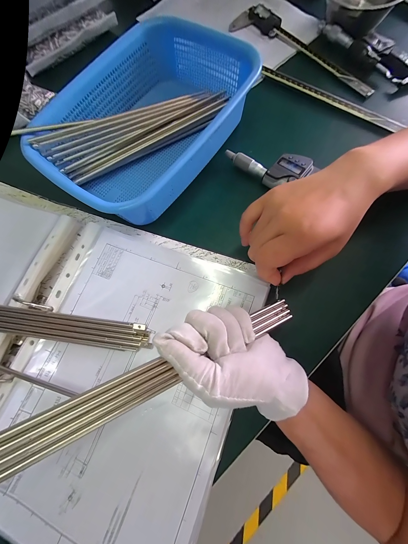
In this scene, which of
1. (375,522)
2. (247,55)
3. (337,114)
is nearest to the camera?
(375,522)

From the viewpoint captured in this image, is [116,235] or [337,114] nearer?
[116,235]

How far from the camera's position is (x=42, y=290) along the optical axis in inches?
10.76

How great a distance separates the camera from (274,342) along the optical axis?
19.2 centimetres

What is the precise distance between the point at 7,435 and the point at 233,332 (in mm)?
156

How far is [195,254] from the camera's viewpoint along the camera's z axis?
0.272 m

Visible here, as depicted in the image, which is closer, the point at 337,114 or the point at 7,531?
the point at 7,531

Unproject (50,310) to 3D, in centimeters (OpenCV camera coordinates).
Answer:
(-17.6, 4.5, 23.6)

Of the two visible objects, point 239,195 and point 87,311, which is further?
point 239,195

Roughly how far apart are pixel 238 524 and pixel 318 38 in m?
1.329

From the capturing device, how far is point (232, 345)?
172 mm

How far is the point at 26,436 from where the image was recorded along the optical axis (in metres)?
0.122

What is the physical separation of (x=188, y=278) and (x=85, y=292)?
0.122 meters

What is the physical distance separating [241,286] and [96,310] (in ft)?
0.546

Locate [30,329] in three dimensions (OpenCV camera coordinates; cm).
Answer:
(-19.2, 6.4, 22.9)

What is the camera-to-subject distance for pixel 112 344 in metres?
0.222

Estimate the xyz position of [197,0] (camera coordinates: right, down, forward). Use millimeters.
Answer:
(-13, -518, 393)

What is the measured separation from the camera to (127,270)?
0.820ft

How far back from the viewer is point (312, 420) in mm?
170

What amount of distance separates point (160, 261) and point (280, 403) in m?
0.181

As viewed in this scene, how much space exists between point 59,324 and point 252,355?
21.2 cm

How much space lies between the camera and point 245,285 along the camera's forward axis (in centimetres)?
23.0

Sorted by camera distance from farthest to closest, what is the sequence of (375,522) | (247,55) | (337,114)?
(337,114), (247,55), (375,522)
